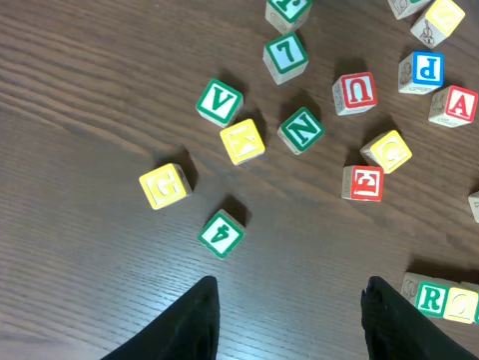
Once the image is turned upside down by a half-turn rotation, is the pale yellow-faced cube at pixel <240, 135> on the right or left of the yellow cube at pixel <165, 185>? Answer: Left
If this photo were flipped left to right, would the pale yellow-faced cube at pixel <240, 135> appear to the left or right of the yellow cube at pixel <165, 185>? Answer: Left
